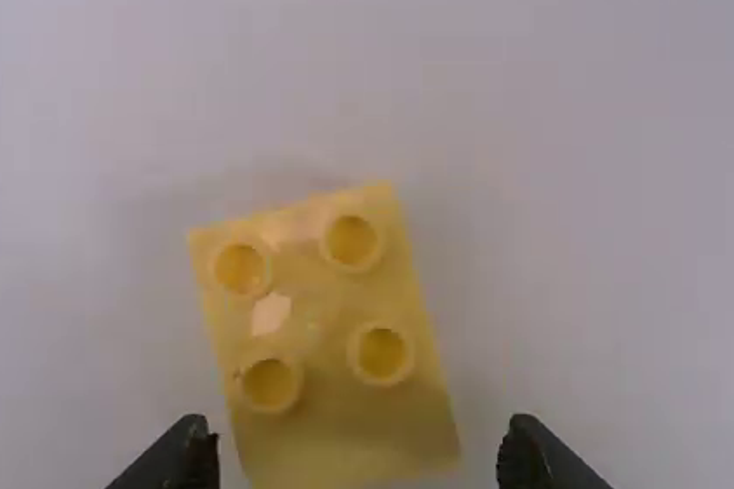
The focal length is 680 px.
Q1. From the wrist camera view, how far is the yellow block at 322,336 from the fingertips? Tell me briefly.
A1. About 0.7 inches.

